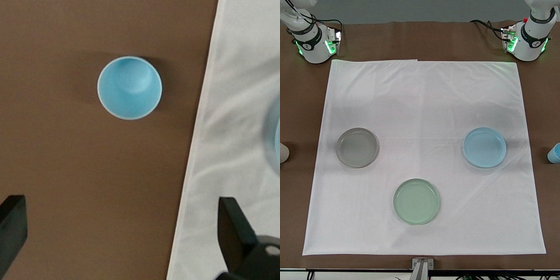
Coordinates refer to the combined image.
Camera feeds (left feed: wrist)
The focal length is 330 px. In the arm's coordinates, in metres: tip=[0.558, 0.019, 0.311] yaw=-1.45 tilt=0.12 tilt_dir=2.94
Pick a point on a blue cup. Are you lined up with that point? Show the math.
Blue cup: at (129, 88)
Where the gripper would land: (142, 93)
Gap right in the image ≈ -0.019 m
Gap up in the image ≈ 0.005 m
Image right, in the arm's axes = (cos(yaw), sin(yaw)) = (cos(-1.45), sin(-1.45)) = (0.121, -0.993)
Image up, in the arm's axes = (-sin(yaw), cos(yaw)) = (0.993, 0.121)
Move = gap right × image right + gap up × image up = -0.019 × (0.121, -0.993) + 0.005 × (0.993, 0.121) = (0.003, 0.019) m
Goal = tip + move = (0.558, 0.019) + (0.003, 0.019) = (0.561, 0.038) m
Length of the move = √(0.003² + 0.019²) = 0.019 m
Lined up (within 0.02 m)? 0.019 < 0.02, so yes
